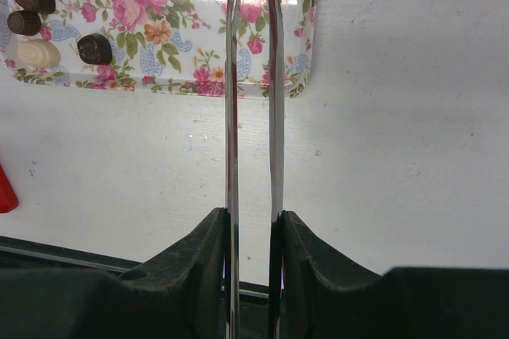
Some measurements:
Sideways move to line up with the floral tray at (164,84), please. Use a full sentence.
Compared with the fingertips, the floral tray at (164,84) sits off to the side by 8.4 cm left.
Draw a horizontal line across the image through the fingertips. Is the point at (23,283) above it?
No.
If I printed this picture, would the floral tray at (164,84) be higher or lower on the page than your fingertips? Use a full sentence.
In the picture, the floral tray at (164,84) appears higher than the fingertips.
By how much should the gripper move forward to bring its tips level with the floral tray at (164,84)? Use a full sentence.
Along the tool axis, the floral tray at (164,84) sits beyond the tool tip by 16.8 cm.
